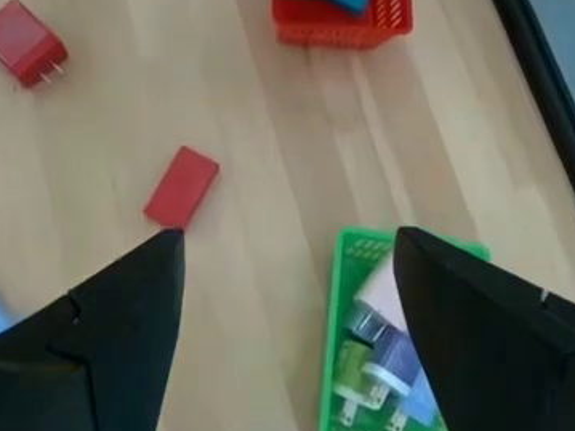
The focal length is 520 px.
Prompt: Lateral offset, tool tip to the green basket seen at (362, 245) in mm? Digits only. Count right as positive.
Response: 73

Prompt: In this picture, how far from the camera is the green basket in mm? Digits only.
Response: 379

